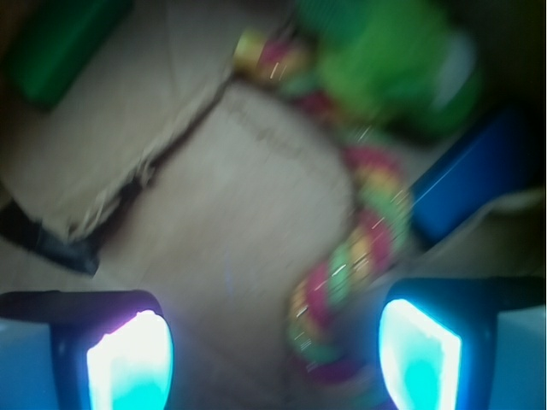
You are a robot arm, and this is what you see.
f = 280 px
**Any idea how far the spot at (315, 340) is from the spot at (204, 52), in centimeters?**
Straight line: 12.5 centimeters.

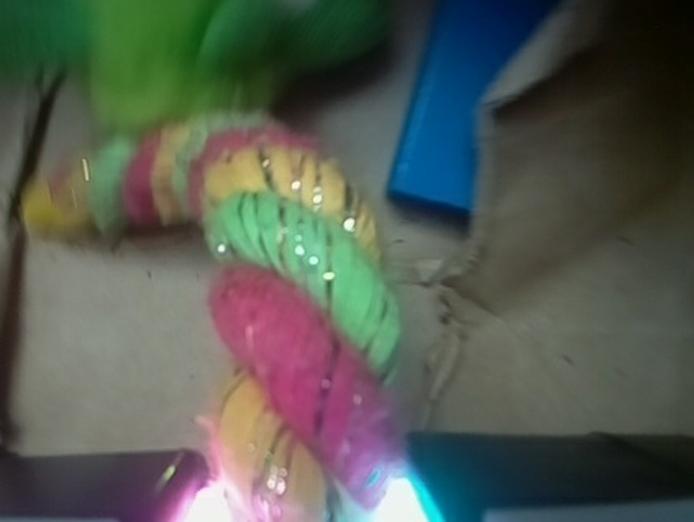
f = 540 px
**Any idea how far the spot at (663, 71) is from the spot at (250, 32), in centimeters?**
Straight line: 8.6 centimeters.

